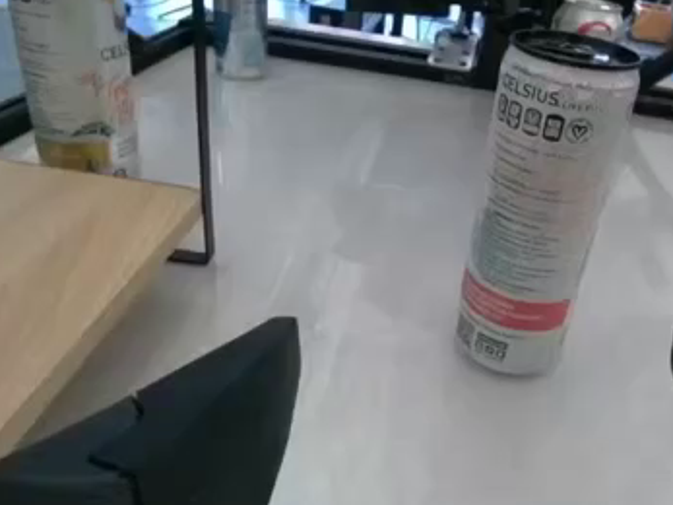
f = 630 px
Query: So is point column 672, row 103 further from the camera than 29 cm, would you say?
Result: yes
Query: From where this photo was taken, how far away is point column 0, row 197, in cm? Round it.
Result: 34 cm
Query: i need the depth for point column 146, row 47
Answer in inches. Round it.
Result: 27 in
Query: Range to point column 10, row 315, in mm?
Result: 258 mm
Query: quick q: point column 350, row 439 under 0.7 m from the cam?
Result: yes
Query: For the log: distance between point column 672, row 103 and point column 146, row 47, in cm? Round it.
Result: 60 cm
